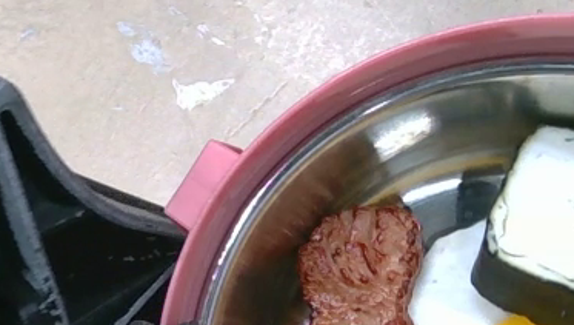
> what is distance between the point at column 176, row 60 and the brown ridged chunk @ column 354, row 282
The distance is about 20.7 centimeters.
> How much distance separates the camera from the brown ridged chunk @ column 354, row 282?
Maybe 16.1 centimeters.
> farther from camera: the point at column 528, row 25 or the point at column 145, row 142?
That would be the point at column 145, row 142.
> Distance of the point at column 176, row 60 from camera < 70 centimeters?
yes
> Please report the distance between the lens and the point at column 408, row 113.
It's roughly 14.7 centimeters from the lens.
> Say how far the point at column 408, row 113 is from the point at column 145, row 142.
Close to 20.6 centimeters.
